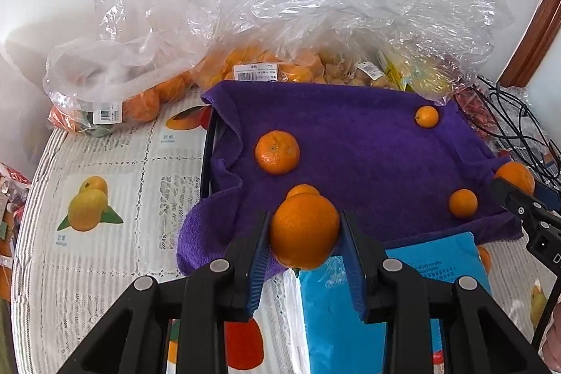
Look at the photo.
- the mandarin range from camera: 9.2 in
- dist the purple towel at column 362, row 149 to the tissue pack at column 344, row 334: 8.3 in
- the purple towel camera range: 11.6 in
- the mandarin measured width: 1.7 in
